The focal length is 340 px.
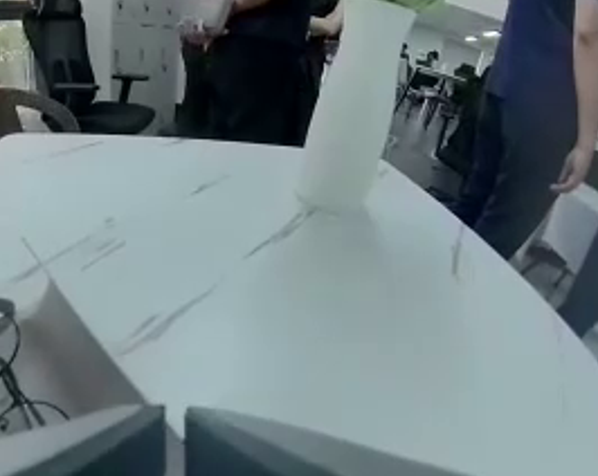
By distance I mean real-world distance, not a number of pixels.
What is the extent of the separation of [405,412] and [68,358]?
21.6cm

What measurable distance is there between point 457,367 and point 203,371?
19.5 cm

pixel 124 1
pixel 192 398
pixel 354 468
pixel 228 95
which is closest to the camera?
pixel 354 468

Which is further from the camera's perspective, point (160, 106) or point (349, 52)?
point (160, 106)

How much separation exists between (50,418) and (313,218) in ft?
1.081

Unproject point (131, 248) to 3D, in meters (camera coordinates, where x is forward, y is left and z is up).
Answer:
(0.272, 0.145, -0.009)

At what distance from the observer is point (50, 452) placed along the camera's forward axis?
54 millimetres

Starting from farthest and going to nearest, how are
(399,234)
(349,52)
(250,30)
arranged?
(250,30) > (399,234) > (349,52)

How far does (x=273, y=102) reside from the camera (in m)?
1.154

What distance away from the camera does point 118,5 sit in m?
1.787

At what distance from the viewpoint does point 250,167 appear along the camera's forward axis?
498 millimetres

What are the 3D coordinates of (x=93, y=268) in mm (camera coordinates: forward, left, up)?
(235, 162, -25)

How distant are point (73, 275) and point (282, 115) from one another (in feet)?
3.596

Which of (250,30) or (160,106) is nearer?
(250,30)

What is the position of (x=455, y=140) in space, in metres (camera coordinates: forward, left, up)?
(2.636, -1.220, 0.731)

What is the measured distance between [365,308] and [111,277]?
21.0 centimetres

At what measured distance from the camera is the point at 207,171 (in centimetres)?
45.3

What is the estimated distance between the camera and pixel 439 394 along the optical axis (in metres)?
0.234

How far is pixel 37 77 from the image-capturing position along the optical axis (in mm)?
2063

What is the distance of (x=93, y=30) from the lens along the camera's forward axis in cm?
183.0

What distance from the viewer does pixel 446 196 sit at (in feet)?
9.970

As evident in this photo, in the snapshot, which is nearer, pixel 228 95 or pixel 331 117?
pixel 331 117

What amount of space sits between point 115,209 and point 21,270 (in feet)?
0.415
